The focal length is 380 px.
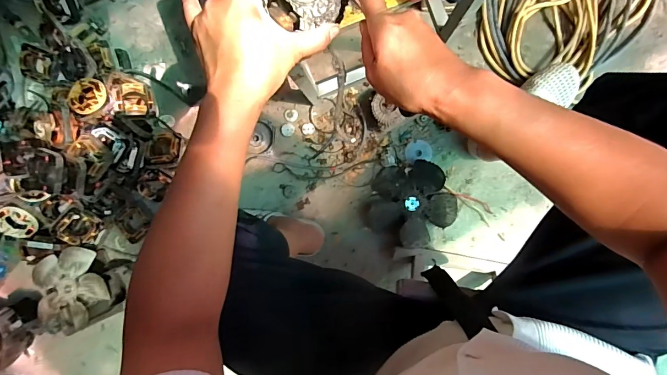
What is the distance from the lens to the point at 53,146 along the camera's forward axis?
0.805 metres

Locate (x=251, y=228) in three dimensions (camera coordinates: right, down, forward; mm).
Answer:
(-113, 57, 522)

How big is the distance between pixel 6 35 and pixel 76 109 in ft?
1.049

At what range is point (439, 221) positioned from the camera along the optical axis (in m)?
0.826

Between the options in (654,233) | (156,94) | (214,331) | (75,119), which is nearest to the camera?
(654,233)

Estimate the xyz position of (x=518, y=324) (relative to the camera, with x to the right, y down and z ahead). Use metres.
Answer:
(0.194, 0.143, 0.395)

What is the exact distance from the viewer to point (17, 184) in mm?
777

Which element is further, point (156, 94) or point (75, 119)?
point (156, 94)

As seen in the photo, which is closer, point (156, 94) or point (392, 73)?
point (392, 73)

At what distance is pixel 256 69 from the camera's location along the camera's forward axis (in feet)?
1.048

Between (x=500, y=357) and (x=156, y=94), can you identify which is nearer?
(x=500, y=357)

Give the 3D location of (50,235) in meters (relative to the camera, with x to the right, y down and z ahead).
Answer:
(-0.617, 0.105, 0.824)

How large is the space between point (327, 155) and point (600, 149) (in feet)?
2.086

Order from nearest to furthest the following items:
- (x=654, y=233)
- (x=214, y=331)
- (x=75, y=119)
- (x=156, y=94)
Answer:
(x=654, y=233), (x=214, y=331), (x=75, y=119), (x=156, y=94)

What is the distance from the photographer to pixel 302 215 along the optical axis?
884 mm

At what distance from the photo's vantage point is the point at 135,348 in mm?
292

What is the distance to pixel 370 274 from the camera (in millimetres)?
858

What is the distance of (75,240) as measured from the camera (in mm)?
845

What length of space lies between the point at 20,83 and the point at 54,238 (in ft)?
1.353

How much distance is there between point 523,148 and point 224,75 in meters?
0.248

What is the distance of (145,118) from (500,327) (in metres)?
0.802

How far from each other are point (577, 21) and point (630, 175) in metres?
0.708

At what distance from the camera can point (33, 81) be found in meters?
0.892
